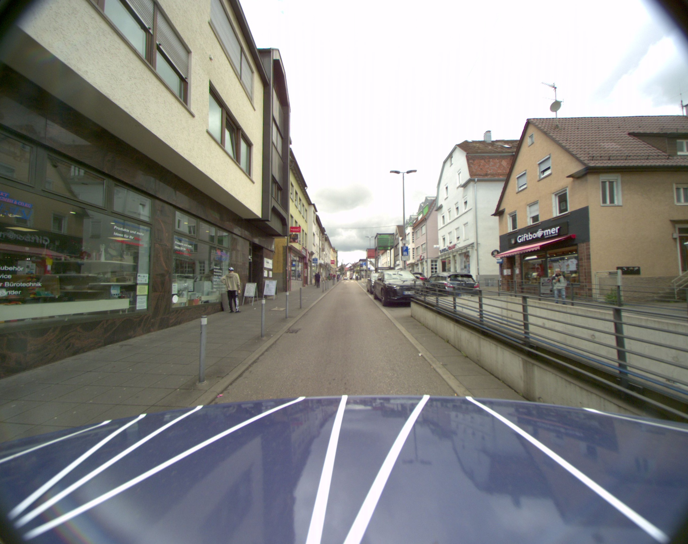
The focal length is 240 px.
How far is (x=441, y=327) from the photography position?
525 centimetres

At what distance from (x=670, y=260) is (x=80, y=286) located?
2329 cm

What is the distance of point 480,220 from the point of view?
76.7 feet

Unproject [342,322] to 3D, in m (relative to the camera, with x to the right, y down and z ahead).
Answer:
(-0.09, 1.62, 8.30)

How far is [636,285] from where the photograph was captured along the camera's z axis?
12.0 meters

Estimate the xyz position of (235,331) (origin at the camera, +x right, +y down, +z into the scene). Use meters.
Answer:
(-3.10, 1.62, 6.83)

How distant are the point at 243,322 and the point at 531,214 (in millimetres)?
18790

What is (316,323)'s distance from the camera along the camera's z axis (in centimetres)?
826

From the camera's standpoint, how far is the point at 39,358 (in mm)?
3701

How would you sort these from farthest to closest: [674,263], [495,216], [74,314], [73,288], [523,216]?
[495,216], [523,216], [674,263], [73,288], [74,314]

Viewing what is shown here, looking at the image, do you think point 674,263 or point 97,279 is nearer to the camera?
point 97,279

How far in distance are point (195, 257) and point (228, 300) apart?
12.8ft

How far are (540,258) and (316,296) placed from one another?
15.9 meters

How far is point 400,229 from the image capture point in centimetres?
6112

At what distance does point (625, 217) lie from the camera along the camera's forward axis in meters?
12.2

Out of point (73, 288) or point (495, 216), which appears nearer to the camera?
point (73, 288)

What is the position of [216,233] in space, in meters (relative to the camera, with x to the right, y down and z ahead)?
(-4.80, -1.52, 9.00)

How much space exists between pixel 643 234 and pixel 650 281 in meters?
2.38

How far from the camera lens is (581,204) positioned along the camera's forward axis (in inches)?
498

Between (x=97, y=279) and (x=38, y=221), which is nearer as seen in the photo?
(x=97, y=279)

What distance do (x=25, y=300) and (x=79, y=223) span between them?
4.61 meters

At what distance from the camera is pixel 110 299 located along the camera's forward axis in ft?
18.0

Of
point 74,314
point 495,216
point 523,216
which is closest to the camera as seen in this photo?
point 74,314
